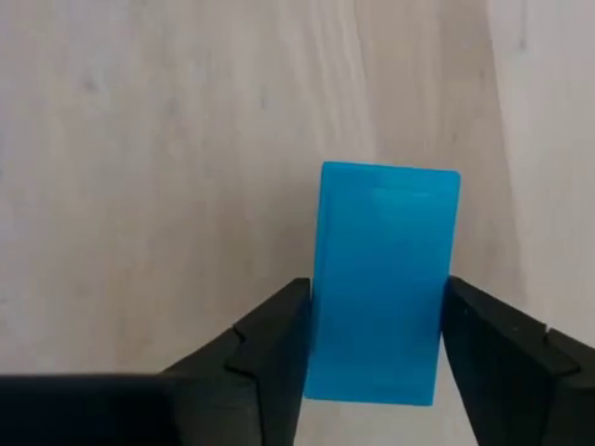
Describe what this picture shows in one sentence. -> A black gripper holds a blue rectangular object between its two fingers above a light wooden surface.
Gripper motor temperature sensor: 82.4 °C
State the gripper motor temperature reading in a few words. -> 82.4 °C
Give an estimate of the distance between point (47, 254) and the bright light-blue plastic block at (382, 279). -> 0.098 m.
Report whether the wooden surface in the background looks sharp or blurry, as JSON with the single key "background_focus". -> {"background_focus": "blurry"}
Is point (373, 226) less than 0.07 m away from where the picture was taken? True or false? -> False.
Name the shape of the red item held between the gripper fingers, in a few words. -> It's blue, not red, and rectangular.
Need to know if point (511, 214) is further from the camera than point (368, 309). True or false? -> True.
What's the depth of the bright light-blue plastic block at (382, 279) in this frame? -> 0.096 m.
